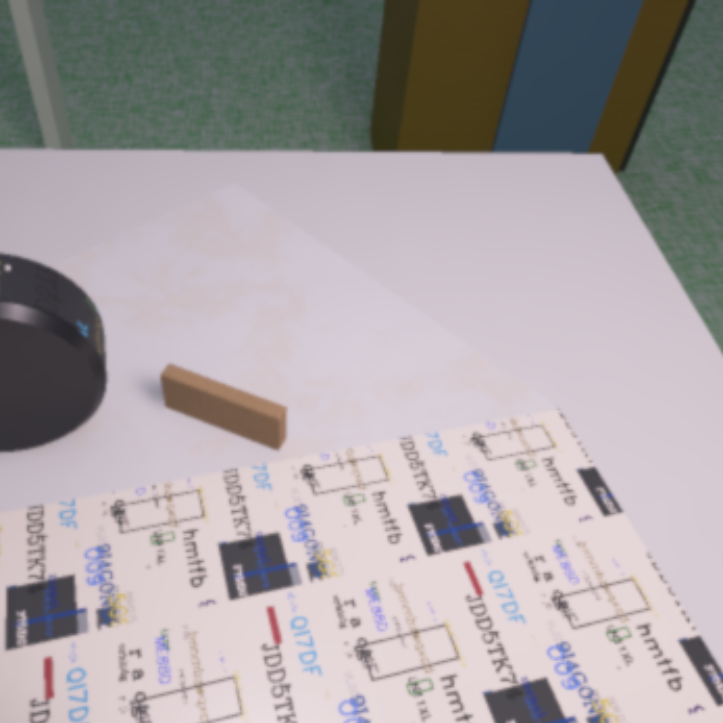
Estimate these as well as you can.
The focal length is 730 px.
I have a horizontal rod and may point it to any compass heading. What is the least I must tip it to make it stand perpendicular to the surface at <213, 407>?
approx. 1°

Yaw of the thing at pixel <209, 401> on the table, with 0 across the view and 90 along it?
approx. 21°

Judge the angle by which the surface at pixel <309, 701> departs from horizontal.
approx. 0°

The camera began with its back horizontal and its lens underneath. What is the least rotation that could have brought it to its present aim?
approx. 44°

